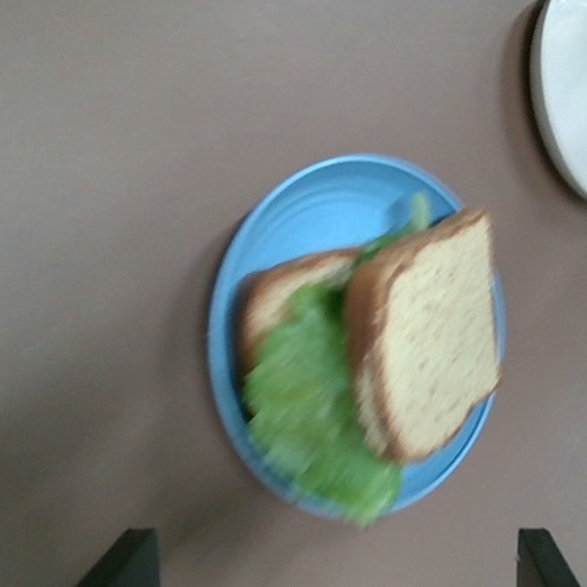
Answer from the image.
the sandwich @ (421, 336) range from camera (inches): 11.8
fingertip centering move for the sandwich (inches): 1.2 to the right, 1.5 up
